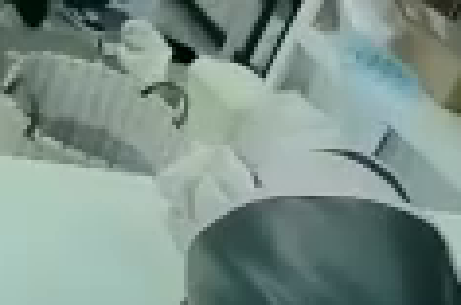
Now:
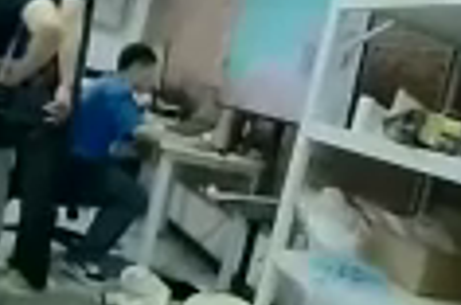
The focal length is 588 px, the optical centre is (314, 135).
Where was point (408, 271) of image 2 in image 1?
[439, 79]
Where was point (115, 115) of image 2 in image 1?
out of view
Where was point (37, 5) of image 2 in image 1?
out of view
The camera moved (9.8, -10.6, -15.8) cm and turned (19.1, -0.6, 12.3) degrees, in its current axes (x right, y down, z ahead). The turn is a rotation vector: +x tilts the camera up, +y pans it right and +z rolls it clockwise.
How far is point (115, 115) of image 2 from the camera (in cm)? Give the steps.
In image 1: out of view, so can't triangulate
Estimated depth ≈ 270.2 cm
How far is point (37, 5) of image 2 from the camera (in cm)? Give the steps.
In image 1: out of view, so can't triangulate
Estimated depth ≈ 152.9 cm
